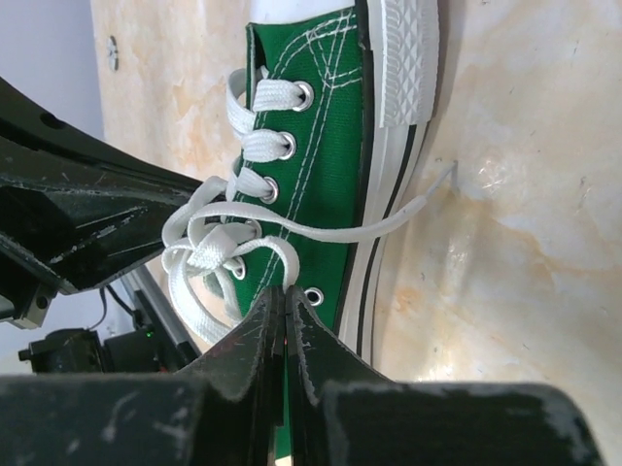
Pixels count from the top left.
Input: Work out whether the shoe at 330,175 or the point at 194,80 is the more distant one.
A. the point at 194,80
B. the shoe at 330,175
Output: A
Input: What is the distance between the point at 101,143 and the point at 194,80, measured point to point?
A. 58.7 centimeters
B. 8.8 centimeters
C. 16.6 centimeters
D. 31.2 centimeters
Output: C
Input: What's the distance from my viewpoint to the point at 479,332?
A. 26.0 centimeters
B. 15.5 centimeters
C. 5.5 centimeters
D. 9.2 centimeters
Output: B
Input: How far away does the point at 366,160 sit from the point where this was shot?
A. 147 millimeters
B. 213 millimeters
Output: A
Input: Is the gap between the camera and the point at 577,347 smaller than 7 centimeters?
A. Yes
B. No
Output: B
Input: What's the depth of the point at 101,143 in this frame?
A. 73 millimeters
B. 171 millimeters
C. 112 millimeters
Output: B
